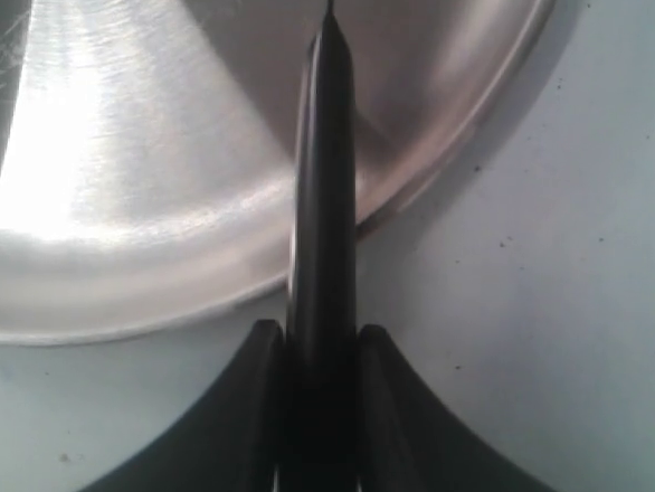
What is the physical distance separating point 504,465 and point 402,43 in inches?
4.18

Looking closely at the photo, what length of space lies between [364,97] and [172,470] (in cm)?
10.3

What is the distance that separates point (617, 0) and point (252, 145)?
101 millimetres

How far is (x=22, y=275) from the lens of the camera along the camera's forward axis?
0.477 ft

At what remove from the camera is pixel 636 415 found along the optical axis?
0.142 meters

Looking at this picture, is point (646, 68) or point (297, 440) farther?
point (646, 68)

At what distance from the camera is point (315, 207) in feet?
0.374

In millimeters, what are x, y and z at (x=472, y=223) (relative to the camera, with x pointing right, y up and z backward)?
(38, 6, -144)

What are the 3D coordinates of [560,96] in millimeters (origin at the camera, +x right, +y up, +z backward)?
(60, 39, -143)

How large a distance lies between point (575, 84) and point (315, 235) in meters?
0.083

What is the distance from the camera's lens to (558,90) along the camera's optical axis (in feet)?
0.469

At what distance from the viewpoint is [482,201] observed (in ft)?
0.472

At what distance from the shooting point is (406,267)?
0.144m

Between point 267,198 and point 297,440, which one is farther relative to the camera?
point 267,198

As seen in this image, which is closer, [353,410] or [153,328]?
[353,410]

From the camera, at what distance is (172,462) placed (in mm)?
71

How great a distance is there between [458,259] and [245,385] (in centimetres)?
7.3

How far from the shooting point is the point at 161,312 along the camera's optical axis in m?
0.146

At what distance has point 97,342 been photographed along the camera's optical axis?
0.145 m

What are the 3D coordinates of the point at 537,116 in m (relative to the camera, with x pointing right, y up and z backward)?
(0.054, 0.033, -0.143)

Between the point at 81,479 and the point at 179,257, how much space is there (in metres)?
0.065
